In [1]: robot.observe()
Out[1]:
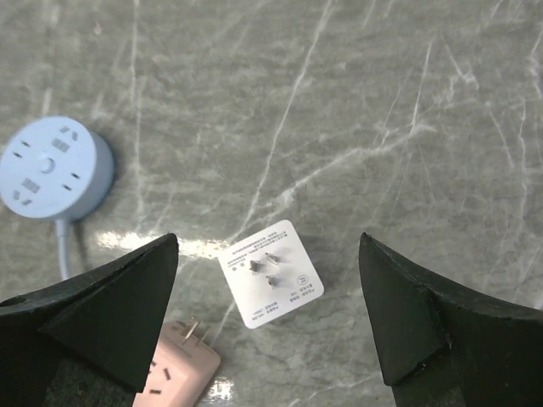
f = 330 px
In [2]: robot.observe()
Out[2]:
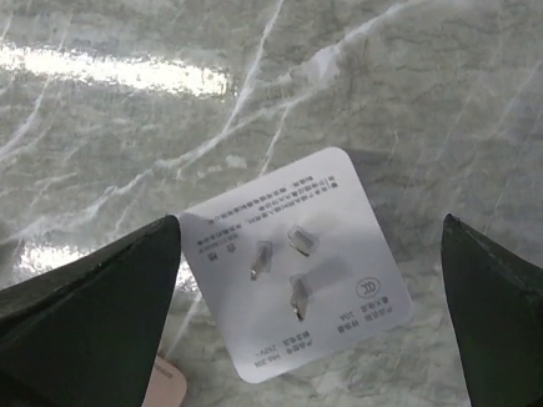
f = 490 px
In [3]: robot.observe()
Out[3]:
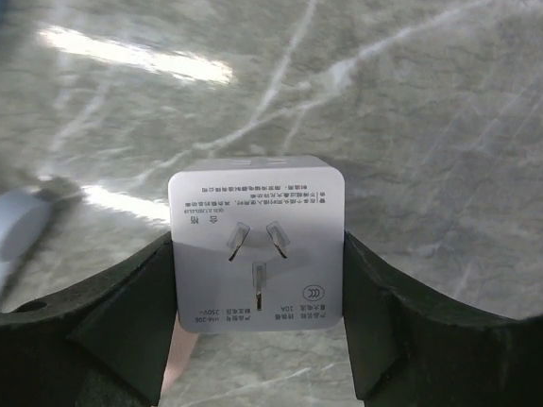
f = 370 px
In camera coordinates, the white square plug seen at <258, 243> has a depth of 0.128 meters.
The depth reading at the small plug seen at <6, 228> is 0.179 meters.
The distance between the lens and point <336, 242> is 0.129 meters.
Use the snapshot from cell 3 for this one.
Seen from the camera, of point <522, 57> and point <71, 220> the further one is point <71, 220>.
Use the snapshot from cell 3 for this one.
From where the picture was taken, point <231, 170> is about 0.124 meters away.
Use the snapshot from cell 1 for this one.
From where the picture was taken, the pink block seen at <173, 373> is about 0.228 meters away.
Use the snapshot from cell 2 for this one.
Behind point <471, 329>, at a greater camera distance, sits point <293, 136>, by 0.092 meters.
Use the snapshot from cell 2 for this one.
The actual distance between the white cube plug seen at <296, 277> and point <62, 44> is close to 0.142 meters.
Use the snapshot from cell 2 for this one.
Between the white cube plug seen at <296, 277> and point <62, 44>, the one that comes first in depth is the white cube plug seen at <296, 277>.
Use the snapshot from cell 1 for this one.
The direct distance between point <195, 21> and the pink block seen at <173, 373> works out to 0.344 meters.
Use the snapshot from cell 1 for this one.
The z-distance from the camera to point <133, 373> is 0.108 meters.
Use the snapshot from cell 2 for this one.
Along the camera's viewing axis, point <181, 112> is 0.210 meters out.
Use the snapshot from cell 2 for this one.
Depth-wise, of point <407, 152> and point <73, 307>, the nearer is point <73, 307>.
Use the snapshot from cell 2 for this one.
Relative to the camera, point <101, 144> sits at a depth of 0.216 meters.
